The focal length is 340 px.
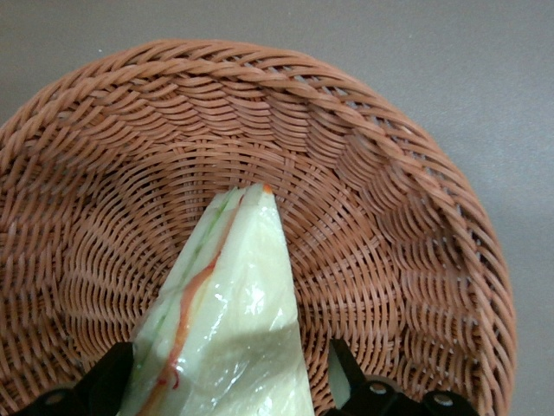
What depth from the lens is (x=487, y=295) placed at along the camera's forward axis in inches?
5.56

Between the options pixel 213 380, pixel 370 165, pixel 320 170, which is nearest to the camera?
pixel 213 380

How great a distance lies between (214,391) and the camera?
0.130m

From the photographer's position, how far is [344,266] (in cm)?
18.5

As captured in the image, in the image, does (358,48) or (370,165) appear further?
(358,48)

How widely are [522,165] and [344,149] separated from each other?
0.107 meters

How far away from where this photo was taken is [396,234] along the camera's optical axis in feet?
0.579

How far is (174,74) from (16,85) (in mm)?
140

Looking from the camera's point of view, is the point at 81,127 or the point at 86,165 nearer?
the point at 81,127

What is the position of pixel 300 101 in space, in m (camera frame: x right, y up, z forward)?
(0.009, 0.048, 0.146)

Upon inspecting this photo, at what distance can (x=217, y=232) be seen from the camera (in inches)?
5.93

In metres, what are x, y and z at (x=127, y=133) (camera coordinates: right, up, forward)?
(-0.081, 0.042, 0.180)

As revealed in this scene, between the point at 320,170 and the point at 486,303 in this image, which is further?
the point at 320,170

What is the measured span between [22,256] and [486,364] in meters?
0.247

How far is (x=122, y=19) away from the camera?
0.201 meters

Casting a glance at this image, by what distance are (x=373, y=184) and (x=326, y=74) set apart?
0.190 feet

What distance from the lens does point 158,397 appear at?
123 mm

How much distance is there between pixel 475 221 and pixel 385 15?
12.3 cm

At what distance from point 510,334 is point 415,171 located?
0.272 feet

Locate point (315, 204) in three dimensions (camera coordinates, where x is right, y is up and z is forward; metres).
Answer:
(0.020, 0.004, 0.185)

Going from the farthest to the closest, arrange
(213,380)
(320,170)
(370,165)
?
(320,170) > (370,165) > (213,380)

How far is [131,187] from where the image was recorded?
7.73 inches

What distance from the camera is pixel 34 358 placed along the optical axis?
0.673ft
